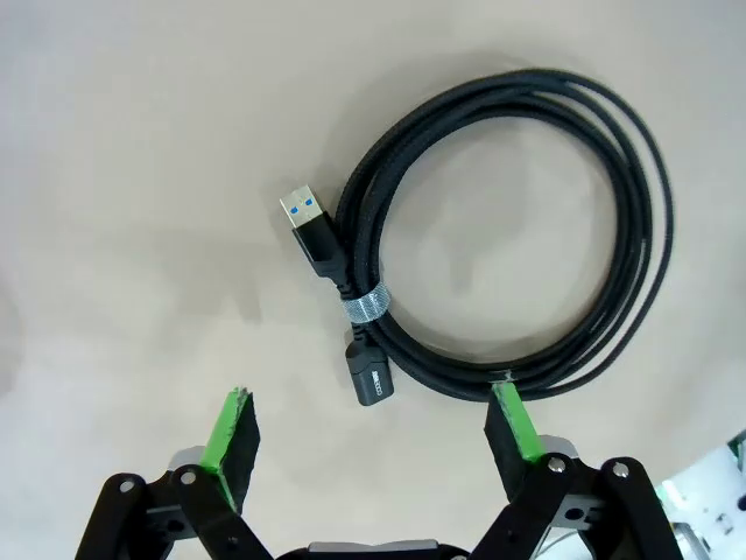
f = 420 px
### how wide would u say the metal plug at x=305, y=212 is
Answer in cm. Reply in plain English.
The metal plug at x=305, y=212 has a width of 1.2 centimetres.

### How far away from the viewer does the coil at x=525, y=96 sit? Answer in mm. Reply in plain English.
From the viewpoint of this photo, the coil at x=525, y=96 is 136 millimetres away.

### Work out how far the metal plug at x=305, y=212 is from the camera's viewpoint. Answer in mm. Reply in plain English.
The camera is separated from the metal plug at x=305, y=212 by 147 millimetres.

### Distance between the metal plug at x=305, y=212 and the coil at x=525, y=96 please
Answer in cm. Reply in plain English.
The metal plug at x=305, y=212 and the coil at x=525, y=96 sit about 9.1 centimetres from each other.

